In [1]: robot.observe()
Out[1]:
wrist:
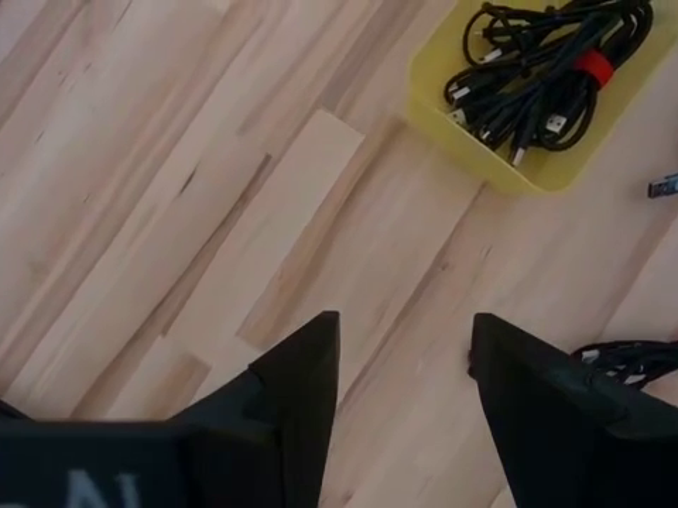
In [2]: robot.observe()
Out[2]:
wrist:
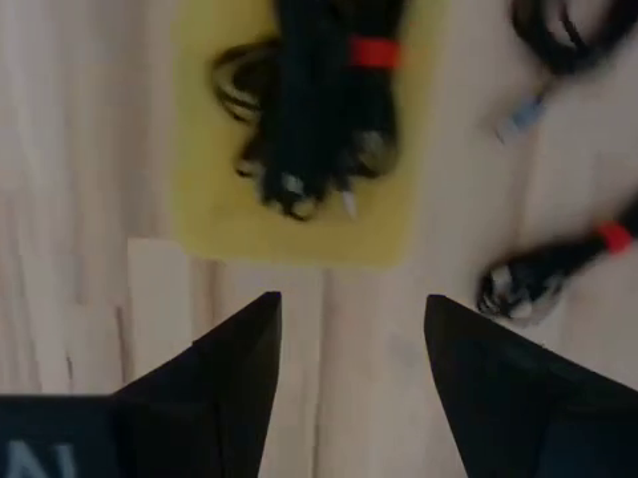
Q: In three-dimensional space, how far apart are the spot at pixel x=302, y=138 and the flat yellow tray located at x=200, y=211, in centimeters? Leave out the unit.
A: 8.8
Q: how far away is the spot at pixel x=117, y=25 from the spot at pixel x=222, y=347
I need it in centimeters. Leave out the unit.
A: 25.2
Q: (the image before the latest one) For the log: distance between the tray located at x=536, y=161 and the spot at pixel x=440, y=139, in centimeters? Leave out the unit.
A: 7.6
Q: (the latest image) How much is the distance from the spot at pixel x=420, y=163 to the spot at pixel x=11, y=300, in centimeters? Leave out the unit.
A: 29.7
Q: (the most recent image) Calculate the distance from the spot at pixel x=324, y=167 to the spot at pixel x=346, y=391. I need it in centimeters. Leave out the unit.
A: 17.9
